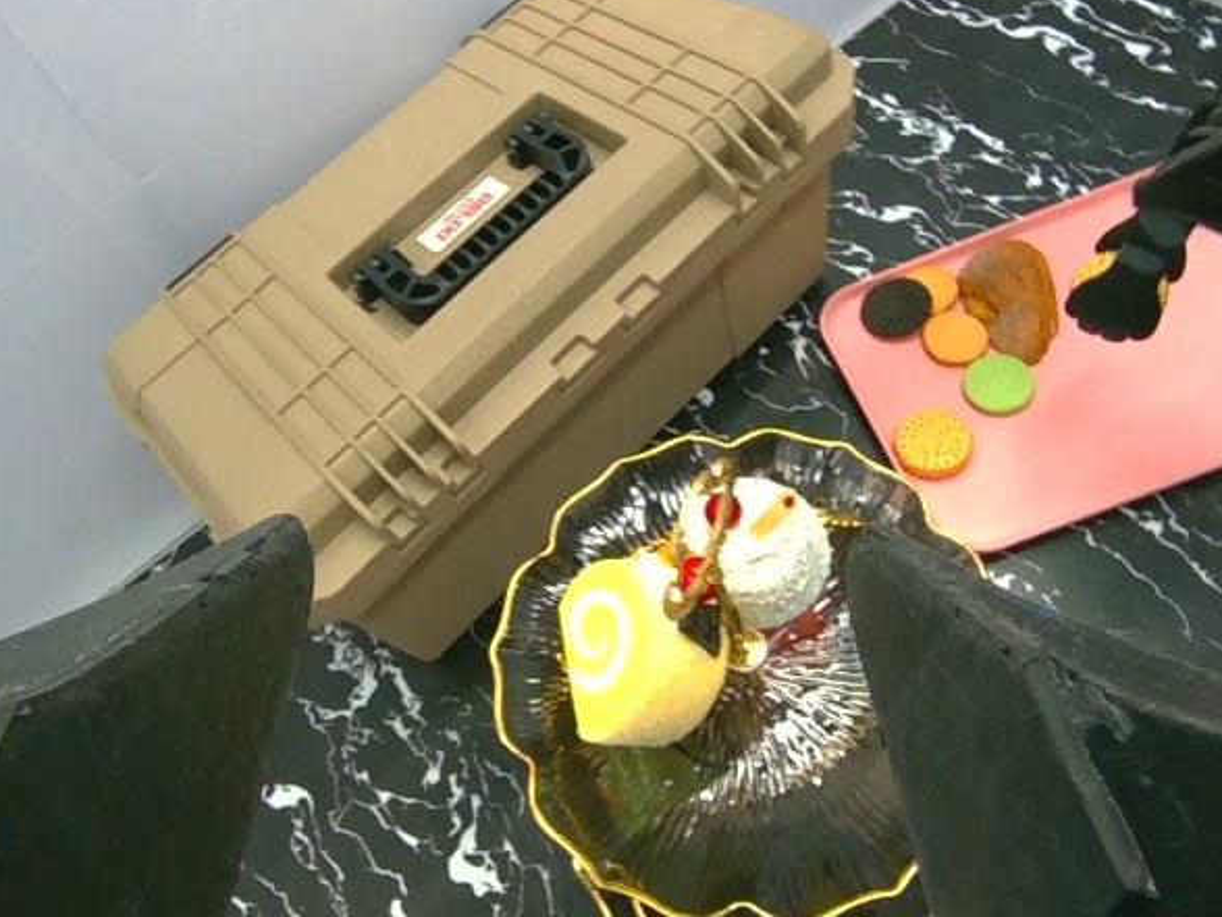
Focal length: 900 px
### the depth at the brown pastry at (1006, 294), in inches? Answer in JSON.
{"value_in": 24.0}

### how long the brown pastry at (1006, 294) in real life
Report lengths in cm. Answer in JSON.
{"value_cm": 8.5}

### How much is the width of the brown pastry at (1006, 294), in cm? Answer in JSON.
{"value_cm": 5.1}

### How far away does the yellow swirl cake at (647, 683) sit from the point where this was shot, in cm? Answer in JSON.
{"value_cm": 27.9}

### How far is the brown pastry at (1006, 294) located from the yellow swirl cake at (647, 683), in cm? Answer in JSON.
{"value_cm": 45.7}

